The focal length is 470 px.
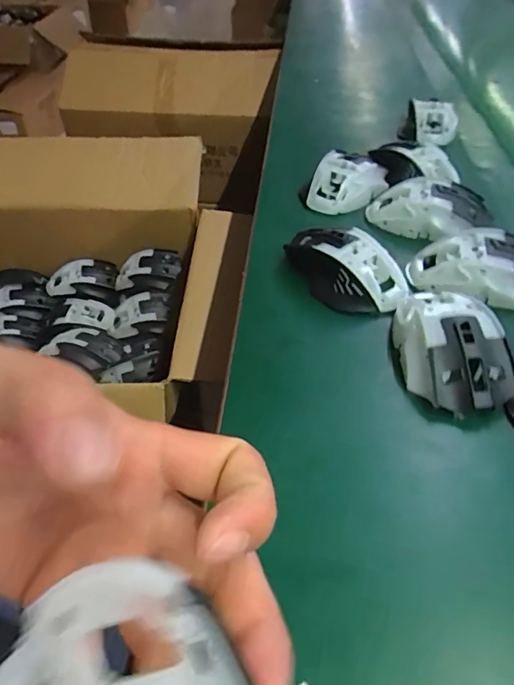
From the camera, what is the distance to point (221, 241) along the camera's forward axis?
778 millimetres

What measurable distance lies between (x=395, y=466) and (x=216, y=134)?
0.922 m

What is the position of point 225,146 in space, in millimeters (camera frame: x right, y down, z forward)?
(-70, -436, 1056)

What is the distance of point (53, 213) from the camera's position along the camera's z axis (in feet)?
2.466

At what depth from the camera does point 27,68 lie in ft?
7.006

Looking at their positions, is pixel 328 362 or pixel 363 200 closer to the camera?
pixel 328 362

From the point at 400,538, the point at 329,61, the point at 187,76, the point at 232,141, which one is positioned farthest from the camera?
the point at 187,76

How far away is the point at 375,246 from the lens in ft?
1.298

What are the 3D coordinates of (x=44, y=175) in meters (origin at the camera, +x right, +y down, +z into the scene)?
(-0.411, -0.323, 0.918)

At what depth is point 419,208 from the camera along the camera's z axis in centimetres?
44.3

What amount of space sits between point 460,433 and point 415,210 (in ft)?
0.759

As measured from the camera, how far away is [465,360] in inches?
12.15

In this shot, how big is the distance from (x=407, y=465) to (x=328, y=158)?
1.129 feet

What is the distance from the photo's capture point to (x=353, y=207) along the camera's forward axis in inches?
19.32

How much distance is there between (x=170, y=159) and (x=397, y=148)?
0.462m

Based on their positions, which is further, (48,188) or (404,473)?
(48,188)

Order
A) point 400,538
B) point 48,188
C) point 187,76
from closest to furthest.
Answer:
point 400,538, point 48,188, point 187,76

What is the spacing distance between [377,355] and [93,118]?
0.909 meters

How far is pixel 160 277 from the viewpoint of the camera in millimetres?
742

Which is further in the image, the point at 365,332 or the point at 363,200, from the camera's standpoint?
the point at 363,200

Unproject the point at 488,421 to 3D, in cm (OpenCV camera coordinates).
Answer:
(15.0, 5.1, 30.8)

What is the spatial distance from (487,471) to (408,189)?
0.284 m

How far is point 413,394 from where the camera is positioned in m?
0.325
